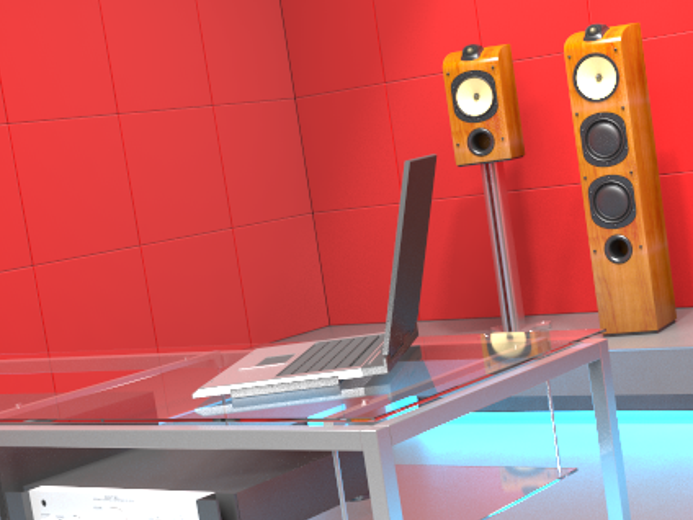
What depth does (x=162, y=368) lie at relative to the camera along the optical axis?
241 centimetres

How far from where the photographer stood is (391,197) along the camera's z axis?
20.0ft

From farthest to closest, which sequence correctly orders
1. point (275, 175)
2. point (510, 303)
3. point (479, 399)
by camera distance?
point (275, 175)
point (510, 303)
point (479, 399)

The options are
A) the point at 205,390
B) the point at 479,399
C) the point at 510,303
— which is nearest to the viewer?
the point at 479,399

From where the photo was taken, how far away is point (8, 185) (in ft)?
17.0

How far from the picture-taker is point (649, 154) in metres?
4.87

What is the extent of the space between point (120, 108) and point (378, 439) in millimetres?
4084

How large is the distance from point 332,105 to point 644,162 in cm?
178

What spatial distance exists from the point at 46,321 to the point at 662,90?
7.74 feet

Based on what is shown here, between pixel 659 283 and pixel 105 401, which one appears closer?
pixel 105 401

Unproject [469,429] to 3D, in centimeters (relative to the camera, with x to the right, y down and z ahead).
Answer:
(42, 58, 495)

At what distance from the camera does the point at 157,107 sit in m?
5.74

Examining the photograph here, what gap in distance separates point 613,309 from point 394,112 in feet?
5.14

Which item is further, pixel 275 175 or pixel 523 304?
pixel 275 175

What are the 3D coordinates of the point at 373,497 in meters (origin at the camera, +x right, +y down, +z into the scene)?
(0.03, 0.28, 1.70)

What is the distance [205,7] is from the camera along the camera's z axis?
5970 millimetres

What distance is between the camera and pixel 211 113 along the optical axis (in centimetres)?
596

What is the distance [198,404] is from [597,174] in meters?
3.06

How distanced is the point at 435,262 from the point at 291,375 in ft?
13.3

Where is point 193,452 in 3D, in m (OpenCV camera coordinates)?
(-0.23, 0.30, 2.28)

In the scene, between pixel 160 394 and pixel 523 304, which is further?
pixel 523 304

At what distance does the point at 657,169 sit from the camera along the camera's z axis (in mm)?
4934

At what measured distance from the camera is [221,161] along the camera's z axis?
5986 mm
